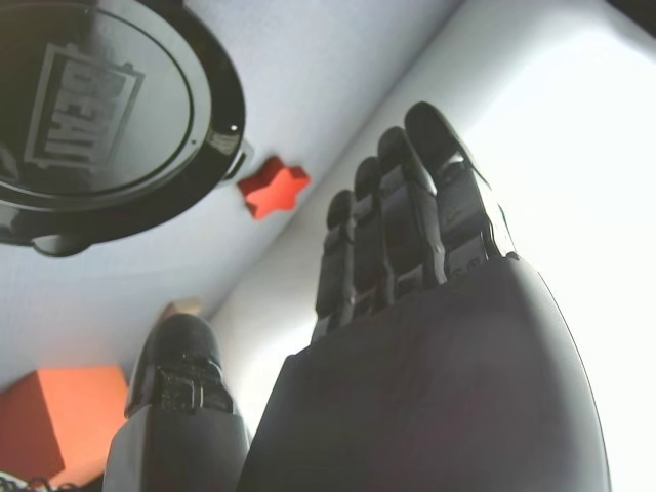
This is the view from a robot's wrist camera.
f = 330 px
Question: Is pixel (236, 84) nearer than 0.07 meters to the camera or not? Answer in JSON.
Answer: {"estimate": false}

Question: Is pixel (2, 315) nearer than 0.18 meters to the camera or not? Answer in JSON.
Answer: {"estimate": false}

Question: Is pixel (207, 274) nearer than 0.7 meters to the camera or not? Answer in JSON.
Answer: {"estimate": true}

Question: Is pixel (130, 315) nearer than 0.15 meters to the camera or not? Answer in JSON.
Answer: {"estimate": false}

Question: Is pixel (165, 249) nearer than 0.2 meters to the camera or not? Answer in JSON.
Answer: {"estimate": false}

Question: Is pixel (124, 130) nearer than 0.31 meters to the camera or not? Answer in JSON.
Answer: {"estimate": true}

